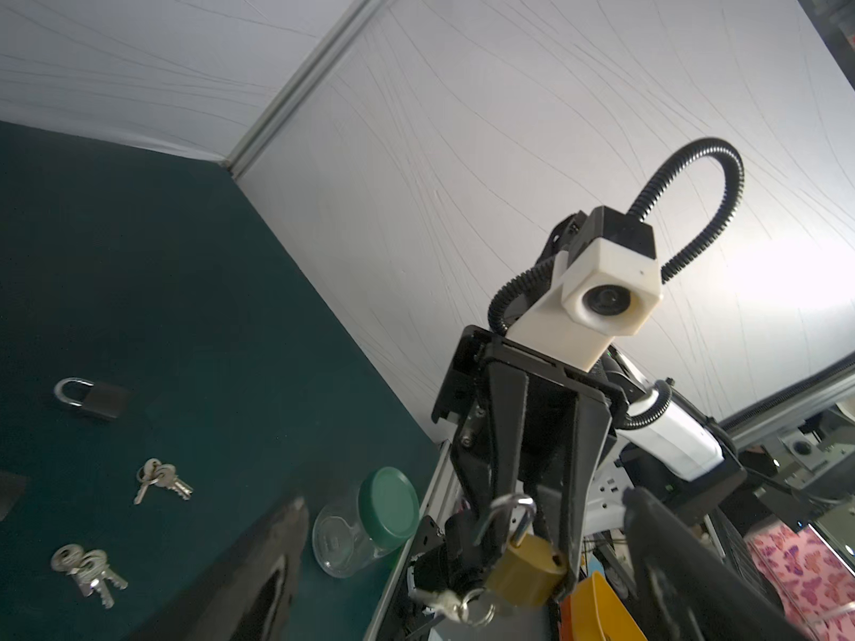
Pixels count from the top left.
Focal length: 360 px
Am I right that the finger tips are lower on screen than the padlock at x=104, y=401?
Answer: yes
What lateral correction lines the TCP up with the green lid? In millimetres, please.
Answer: 82 left
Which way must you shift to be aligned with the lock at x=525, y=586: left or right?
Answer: right
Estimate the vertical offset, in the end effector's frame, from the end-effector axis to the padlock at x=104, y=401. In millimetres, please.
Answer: 142 down
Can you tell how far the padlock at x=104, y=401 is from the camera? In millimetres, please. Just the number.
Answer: 343
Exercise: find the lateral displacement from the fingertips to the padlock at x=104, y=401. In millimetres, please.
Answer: 339 left
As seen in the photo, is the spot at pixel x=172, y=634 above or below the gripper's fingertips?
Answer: below
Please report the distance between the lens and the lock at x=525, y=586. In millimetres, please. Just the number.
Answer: 63
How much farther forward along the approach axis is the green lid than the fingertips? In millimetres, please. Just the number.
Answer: 220
